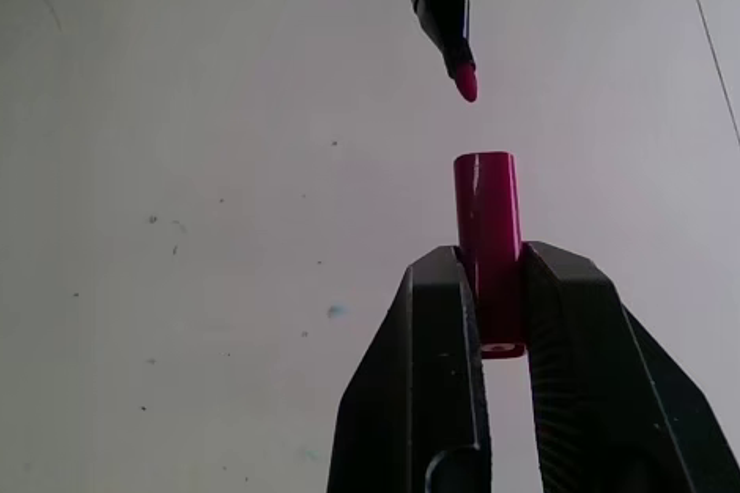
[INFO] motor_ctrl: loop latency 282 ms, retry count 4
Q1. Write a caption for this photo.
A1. A black gripper holds a dark pink marker cap near the tip of an uncapped marker.

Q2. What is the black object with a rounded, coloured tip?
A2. It is a marker pen with its tip exposed.

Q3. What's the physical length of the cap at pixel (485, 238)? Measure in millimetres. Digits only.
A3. 33

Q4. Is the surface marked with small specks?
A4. Yes, it is.

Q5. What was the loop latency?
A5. 282 ms

